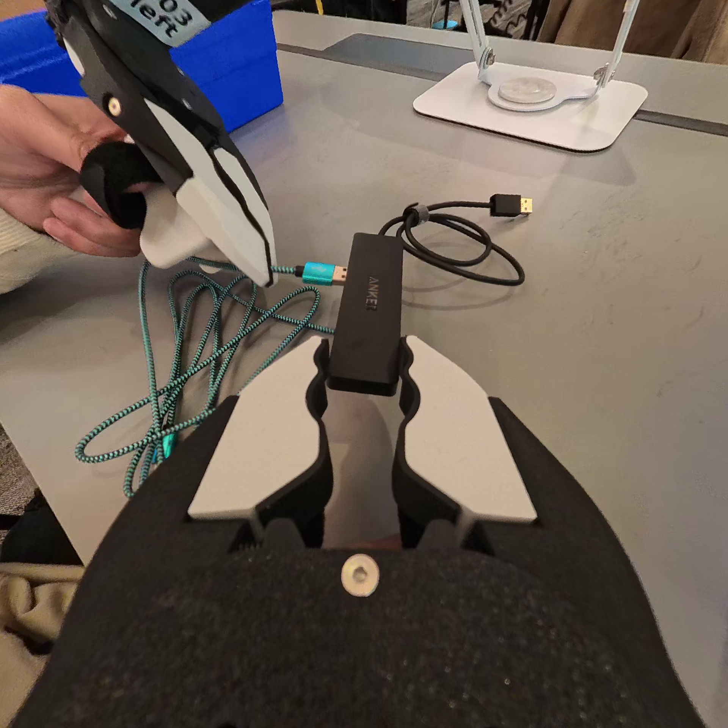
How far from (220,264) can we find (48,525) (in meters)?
0.308

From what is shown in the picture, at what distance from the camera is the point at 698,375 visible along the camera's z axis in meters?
0.176

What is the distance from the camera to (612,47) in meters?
1.083

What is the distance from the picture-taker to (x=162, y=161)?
14.2 cm

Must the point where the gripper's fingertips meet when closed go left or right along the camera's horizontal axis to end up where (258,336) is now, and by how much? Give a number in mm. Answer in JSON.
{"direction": "left", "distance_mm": 74}

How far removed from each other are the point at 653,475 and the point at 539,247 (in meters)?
0.172

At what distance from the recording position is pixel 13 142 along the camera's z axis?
0.149 m

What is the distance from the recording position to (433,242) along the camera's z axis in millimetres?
253

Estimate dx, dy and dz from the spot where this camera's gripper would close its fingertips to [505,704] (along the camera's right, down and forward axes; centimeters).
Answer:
(1.8, 5.2, -10.6)

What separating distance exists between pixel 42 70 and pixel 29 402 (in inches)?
10.31

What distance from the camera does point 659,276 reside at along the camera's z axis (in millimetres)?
215

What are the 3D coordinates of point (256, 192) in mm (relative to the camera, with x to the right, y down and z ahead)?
(-70, -112, 198)

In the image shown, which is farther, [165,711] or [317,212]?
[317,212]

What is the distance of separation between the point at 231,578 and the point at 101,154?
0.186m

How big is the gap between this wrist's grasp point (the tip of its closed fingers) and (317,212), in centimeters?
19.9

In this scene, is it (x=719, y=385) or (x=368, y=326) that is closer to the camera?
(x=368, y=326)

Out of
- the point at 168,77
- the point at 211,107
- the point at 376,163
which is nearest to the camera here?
the point at 168,77

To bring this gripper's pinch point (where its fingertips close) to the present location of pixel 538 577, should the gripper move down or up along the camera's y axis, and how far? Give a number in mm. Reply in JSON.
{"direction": "down", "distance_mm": 46}

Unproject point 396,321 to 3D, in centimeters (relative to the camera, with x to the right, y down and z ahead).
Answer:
(1.6, -2.1, 14.8)

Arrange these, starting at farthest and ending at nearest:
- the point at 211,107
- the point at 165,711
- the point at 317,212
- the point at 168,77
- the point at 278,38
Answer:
the point at 278,38 → the point at 317,212 → the point at 211,107 → the point at 168,77 → the point at 165,711

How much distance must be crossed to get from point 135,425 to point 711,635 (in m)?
0.297

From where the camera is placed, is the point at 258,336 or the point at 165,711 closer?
the point at 165,711

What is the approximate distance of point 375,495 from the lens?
0.159 metres

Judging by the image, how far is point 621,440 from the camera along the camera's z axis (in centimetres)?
16.2

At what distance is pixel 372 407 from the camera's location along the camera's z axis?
184 millimetres

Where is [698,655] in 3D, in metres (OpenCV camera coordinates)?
(0.130, 0.114, 0.119)

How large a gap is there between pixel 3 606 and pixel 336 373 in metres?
0.324
